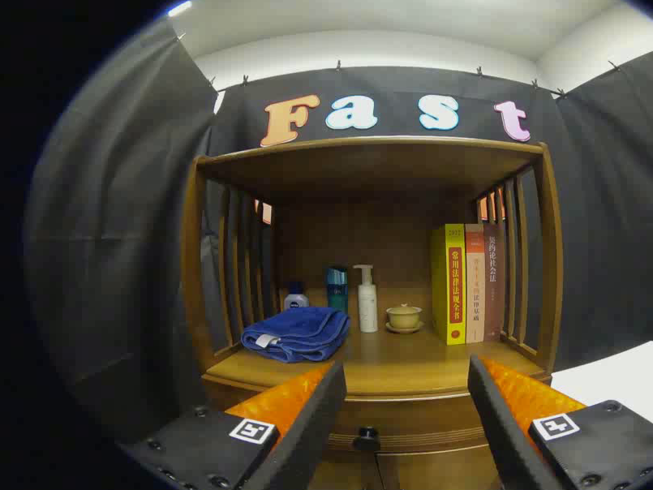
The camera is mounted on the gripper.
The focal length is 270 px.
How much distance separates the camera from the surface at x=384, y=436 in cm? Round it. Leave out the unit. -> 29
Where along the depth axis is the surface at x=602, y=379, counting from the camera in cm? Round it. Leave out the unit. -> 30
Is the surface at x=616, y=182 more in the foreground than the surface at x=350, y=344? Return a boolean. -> false
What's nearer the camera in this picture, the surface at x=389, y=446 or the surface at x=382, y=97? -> surface at x=389, y=446
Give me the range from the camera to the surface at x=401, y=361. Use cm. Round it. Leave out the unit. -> 41
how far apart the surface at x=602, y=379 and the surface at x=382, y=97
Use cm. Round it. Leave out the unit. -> 149
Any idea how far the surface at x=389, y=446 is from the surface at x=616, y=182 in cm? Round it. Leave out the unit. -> 149
